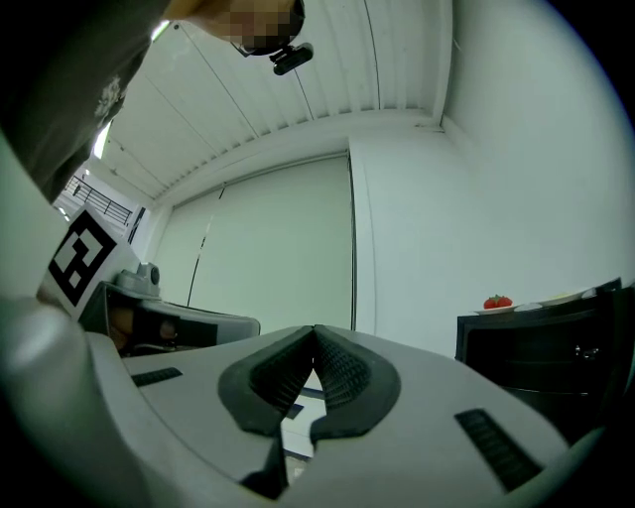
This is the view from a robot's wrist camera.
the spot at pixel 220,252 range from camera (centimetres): 136.3
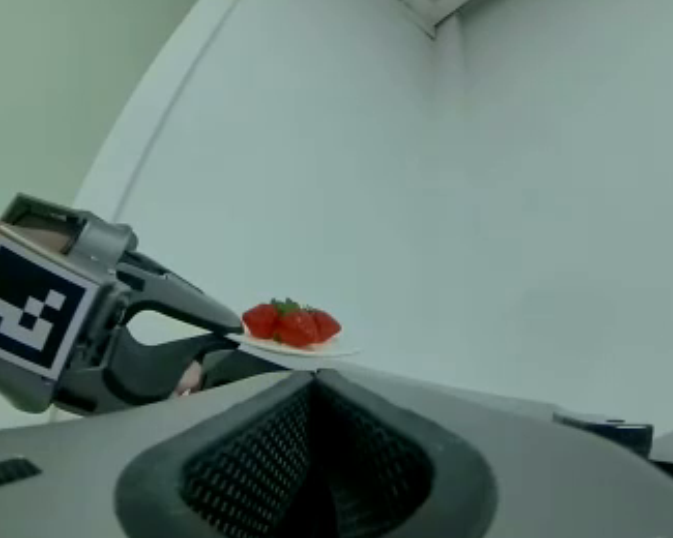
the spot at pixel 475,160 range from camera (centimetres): 103.4
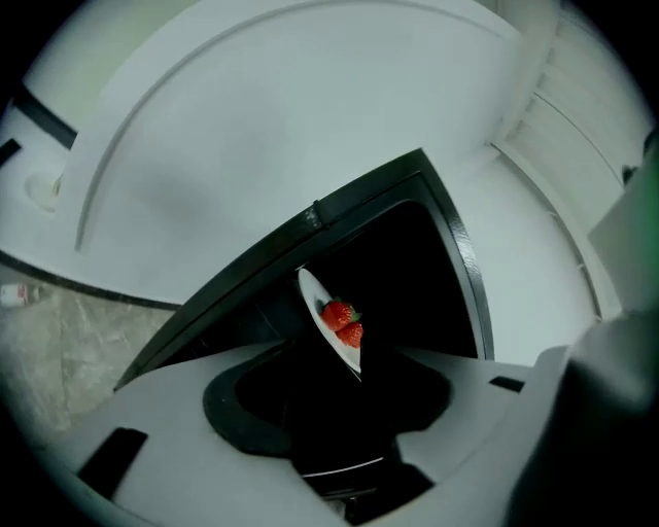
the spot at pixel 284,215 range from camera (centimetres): 59.9
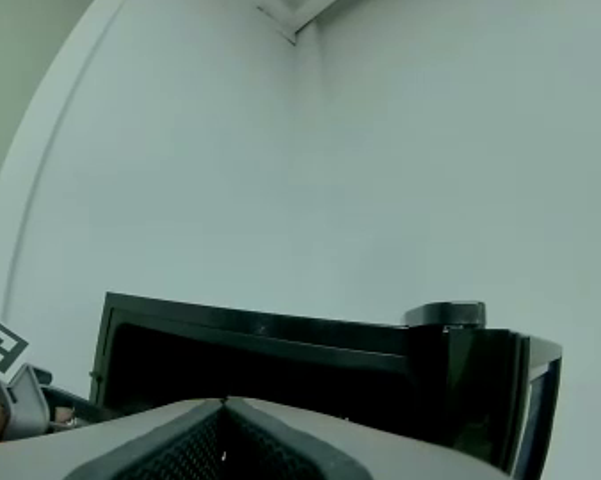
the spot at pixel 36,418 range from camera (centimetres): 10.0
